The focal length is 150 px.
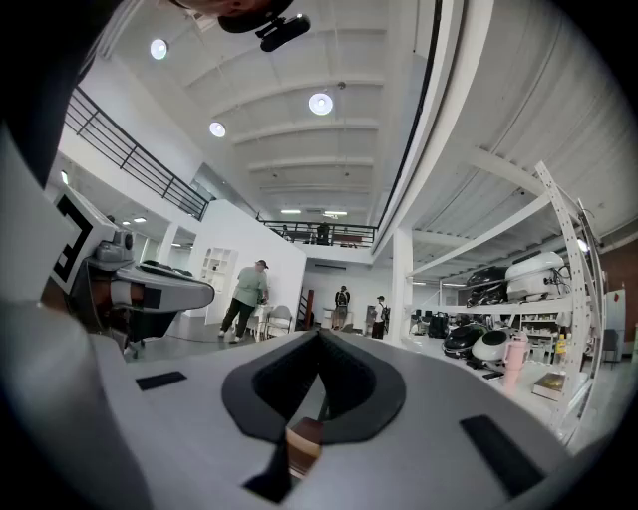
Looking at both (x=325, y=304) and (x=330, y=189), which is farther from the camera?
(x=330, y=189)

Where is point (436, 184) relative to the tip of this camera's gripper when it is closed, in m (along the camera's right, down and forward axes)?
(1.206, -0.785, 1.141)

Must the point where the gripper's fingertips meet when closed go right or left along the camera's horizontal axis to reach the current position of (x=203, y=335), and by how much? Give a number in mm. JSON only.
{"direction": "left", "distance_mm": 2119}

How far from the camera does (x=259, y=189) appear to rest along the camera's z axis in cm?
745.9

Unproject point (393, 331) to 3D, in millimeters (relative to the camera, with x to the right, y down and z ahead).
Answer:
(1012, 1058, 1842)

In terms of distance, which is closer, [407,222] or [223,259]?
[407,222]

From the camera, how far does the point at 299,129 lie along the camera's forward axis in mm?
4117

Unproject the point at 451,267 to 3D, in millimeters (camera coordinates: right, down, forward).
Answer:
(1369, 128, 1283)

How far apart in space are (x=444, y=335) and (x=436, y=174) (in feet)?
6.249

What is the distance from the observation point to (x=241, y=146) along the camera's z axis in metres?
4.911

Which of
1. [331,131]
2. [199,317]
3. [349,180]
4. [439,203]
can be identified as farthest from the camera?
[349,180]

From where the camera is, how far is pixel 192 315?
9.133 ft

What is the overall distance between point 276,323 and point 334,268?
3.321m

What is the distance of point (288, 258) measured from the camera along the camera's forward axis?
3.474 meters

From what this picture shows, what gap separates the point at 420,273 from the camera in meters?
1.658

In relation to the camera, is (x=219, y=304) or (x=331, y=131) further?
(x=331, y=131)

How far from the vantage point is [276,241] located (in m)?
3.621

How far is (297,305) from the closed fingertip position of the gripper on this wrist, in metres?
3.279

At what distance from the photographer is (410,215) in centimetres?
186.4

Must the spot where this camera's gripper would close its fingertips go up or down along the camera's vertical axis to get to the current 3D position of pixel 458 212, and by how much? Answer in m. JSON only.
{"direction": "up", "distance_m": 0.744}

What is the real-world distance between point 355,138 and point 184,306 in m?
5.861

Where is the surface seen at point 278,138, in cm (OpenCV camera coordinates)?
(-151.4, -422.6, 455.4)

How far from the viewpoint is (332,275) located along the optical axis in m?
5.692

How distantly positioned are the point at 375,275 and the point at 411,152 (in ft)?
15.599

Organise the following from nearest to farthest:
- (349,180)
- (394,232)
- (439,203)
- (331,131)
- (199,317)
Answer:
(439,203) < (394,232) < (199,317) < (331,131) < (349,180)

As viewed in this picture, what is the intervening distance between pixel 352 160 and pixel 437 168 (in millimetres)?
4889

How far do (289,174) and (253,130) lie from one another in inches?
94.56
